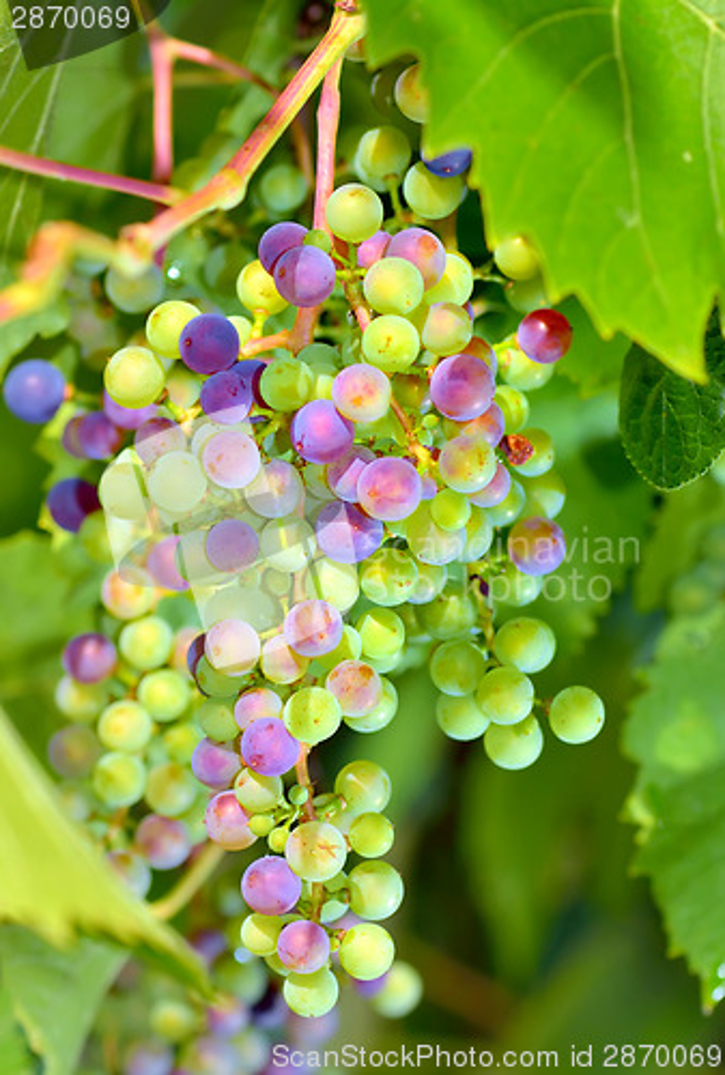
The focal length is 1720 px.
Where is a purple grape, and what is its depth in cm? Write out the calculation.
Position in the image: (461, 388)
Edge pixels: (461, 355), (463, 420)
Size in the image = sqrt((463 - 461)^2 + (420 - 355)^2) = 65 px
Real size: about 1.3 cm
Depth = focal length * real size / size in the image = 1720 * 1.3 / 65 = 34.4 cm
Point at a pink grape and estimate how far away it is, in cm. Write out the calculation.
Position in the image: (347, 534)
Edge pixels: (317, 521), (379, 547)
Size in the image = sqrt((379 - 317)^2 + (547 - 521)^2) = 67 px
Real size: about 1.3 cm
Depth = focal length * real size / size in the image = 1720 * 1.3 / 67 = 33.4 cm
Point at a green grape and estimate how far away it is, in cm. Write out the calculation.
Position in the image: (433, 192)
Edge pixels: (403, 181), (461, 201)
Size in the image = sqrt((461 - 403)^2 + (201 - 181)^2) = 61 px
Real size: about 1.3 cm
Depth = focal length * real size / size in the image = 1720 * 1.3 / 61 = 36.7 cm
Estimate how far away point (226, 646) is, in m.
0.34
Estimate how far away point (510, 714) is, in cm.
36.3
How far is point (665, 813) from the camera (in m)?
0.50
